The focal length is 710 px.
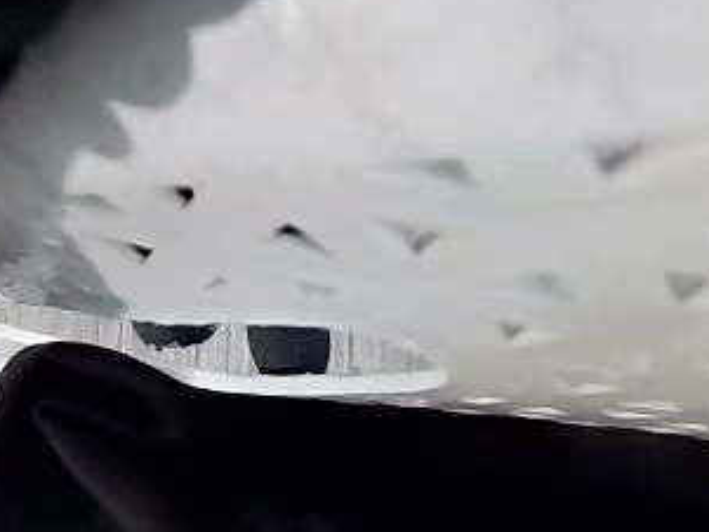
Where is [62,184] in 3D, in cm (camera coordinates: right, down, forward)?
(-3.0, -0.8, 7.3)

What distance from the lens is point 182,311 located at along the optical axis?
0.100m

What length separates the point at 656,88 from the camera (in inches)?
1.85

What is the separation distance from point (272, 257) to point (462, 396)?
1.85 inches

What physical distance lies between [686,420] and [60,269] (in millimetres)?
87

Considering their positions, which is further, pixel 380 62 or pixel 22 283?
pixel 22 283

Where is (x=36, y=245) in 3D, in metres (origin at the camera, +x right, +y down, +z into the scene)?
(-0.039, -0.003, 0.087)

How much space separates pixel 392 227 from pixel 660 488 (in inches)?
4.73

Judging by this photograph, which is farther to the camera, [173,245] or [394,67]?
[173,245]

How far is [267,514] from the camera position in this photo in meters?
0.136

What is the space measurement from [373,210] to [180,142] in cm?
1.9

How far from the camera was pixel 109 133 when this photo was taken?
6.3 centimetres

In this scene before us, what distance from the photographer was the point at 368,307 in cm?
8.7

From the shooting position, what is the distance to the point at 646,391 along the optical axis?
0.093m

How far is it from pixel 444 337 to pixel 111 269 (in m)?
0.043

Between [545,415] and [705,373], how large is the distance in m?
0.039

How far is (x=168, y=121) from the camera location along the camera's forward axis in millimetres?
60

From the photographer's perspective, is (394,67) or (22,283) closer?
(394,67)

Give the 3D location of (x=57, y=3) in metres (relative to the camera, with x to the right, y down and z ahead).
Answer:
(-0.022, -0.020, 0.052)

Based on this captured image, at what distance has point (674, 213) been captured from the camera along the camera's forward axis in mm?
58

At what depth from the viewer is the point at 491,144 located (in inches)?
2.16
